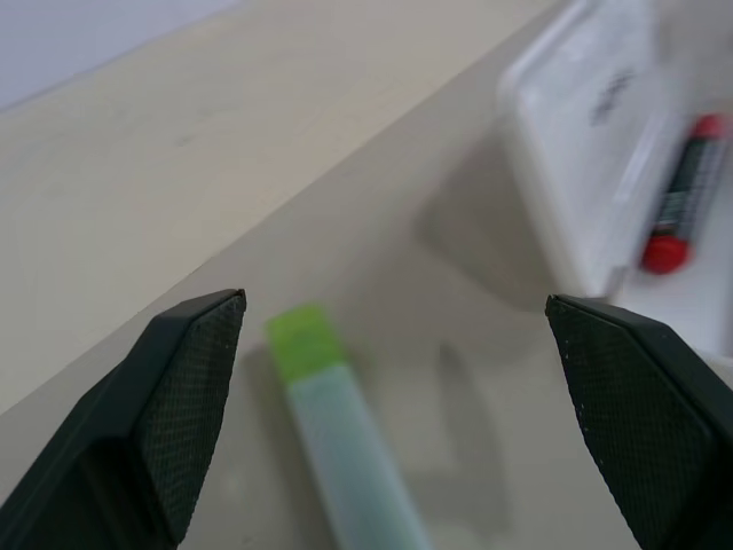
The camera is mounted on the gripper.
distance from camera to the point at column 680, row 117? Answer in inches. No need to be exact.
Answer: 10
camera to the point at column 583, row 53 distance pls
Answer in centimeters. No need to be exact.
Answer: 17
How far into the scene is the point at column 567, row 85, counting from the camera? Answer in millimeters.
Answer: 163
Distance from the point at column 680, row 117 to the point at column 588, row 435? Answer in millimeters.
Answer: 237
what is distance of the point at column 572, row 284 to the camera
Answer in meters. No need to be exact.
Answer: 0.16
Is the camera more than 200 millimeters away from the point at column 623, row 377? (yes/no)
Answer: no
